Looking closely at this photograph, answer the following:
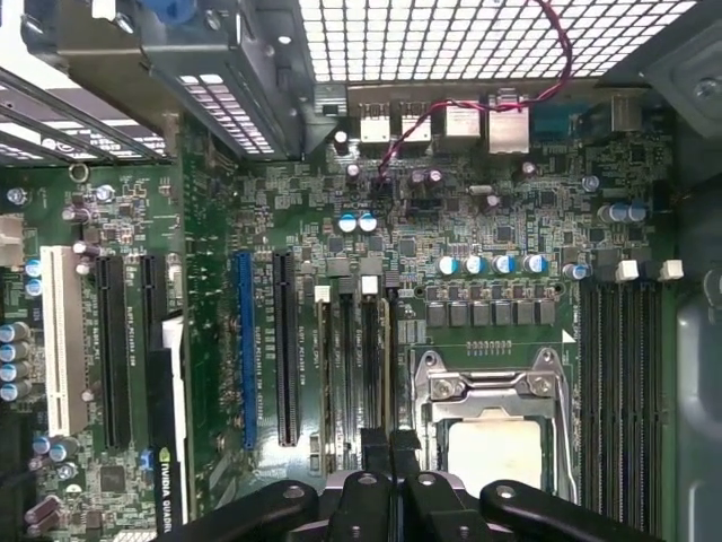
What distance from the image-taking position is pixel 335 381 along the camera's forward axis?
210mm

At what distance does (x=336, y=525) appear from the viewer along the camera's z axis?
0.086 metres

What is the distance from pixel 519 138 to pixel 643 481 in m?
0.173

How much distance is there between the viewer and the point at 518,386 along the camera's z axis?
20.9cm

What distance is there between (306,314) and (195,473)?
3.41 inches

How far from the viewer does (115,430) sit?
0.203 metres

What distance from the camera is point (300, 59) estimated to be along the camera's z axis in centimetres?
15.1

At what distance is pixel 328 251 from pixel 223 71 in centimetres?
10.8

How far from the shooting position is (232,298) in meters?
0.189

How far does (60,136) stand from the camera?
0.552ft

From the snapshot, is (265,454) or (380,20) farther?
(265,454)

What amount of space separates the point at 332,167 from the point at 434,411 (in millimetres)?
123

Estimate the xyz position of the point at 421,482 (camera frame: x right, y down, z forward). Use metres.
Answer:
(0.015, 0.051, 0.110)

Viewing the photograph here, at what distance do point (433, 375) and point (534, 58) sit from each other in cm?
13.7

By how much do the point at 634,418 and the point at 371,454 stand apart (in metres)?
0.151

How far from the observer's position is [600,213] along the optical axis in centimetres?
21.1

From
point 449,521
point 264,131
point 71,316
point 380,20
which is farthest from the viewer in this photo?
point 71,316

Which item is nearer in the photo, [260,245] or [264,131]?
[264,131]

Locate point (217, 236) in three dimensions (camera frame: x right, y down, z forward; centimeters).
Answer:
(-5.4, -1.6, 16.9)

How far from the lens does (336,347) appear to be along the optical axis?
209 mm

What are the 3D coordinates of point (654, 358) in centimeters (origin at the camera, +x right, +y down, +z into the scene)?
(14.0, 3.8, 21.0)

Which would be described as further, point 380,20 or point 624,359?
point 624,359

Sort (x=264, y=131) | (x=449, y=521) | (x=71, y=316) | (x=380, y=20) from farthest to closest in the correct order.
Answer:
(x=71, y=316) → (x=264, y=131) → (x=380, y=20) → (x=449, y=521)
